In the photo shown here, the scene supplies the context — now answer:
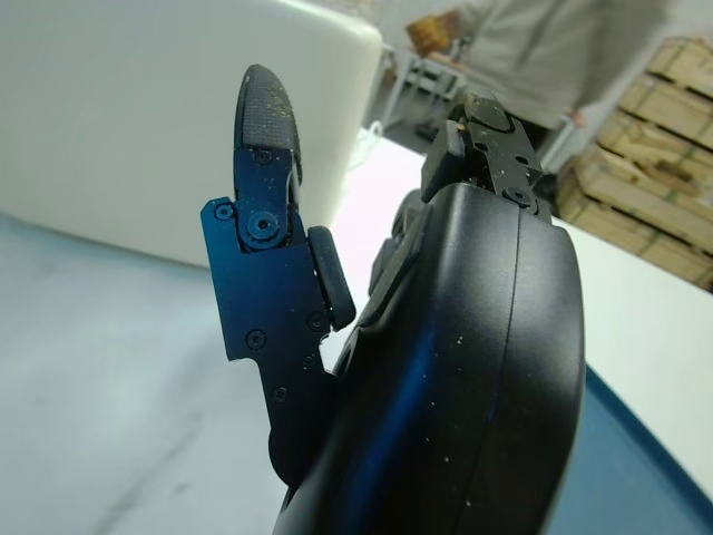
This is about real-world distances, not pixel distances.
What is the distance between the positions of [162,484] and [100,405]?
0.154ft

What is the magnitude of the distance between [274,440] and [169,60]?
0.162m

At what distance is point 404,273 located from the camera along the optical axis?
0.068 m

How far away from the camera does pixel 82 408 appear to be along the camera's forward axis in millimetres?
147

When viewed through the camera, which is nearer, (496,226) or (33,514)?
(496,226)

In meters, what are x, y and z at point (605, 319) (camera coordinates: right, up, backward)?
(0.262, -0.058, -0.334)

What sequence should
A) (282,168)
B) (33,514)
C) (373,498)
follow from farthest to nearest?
(33,514), (282,168), (373,498)

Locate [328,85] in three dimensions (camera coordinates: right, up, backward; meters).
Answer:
(-0.008, 0.081, -0.154)

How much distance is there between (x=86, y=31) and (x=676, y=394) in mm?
463

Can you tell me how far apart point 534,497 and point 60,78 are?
0.226 metres

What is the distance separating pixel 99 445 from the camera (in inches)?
5.46

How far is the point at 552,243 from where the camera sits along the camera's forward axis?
71 mm

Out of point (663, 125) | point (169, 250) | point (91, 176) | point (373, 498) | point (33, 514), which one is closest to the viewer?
point (373, 498)

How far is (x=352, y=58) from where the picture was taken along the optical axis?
15.2 centimetres

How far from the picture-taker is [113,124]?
166 mm

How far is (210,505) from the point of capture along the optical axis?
5.27 inches

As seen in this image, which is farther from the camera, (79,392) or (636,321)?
(636,321)

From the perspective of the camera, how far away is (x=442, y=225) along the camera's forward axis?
69 mm

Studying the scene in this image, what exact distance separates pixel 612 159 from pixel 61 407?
4.171 meters

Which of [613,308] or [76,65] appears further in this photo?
[613,308]

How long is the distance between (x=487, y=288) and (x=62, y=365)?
0.194 m

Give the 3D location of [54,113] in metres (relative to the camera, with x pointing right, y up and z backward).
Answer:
(-0.144, 0.074, -0.162)

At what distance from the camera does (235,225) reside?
0.237 ft
